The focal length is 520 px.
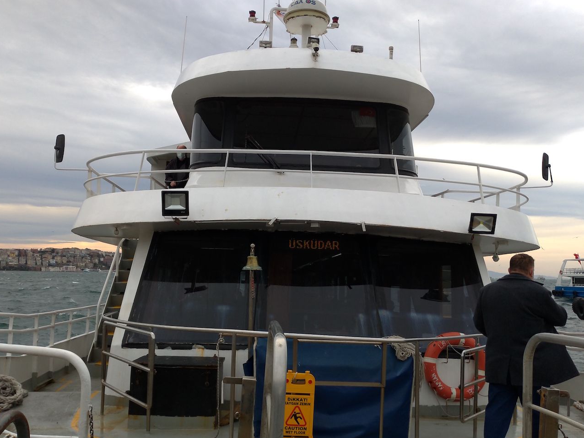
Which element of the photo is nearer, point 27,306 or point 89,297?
point 27,306

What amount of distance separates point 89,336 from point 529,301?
28.7ft

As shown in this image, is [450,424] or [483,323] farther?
[450,424]

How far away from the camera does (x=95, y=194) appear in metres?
7.52

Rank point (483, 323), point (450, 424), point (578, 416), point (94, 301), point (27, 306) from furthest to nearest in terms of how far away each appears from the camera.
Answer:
1. point (94, 301)
2. point (27, 306)
3. point (578, 416)
4. point (450, 424)
5. point (483, 323)

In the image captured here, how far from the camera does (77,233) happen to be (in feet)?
25.0

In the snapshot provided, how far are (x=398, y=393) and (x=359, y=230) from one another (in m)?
2.19

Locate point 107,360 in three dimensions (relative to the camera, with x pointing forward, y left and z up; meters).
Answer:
(5.62, 2.01, -1.54)

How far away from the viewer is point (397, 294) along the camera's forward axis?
629 cm

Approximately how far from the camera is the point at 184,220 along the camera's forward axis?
5895 millimetres

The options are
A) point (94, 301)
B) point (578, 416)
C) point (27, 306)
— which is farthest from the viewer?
point (94, 301)

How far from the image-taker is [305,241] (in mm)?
6386

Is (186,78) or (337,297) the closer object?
(337,297)

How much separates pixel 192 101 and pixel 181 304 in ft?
11.4

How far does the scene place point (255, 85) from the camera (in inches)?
291

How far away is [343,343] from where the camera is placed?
4.82 meters

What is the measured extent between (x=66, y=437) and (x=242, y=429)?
103 cm

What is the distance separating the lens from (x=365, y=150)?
7.53 metres

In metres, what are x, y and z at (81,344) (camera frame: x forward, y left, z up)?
(9.80, 4.01, -2.40)

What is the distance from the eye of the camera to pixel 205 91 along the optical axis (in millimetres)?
7626

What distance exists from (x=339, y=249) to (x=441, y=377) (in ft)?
6.05

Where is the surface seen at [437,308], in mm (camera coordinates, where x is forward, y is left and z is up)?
(6373, -1754, -1079)

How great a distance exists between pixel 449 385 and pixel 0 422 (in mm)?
4679
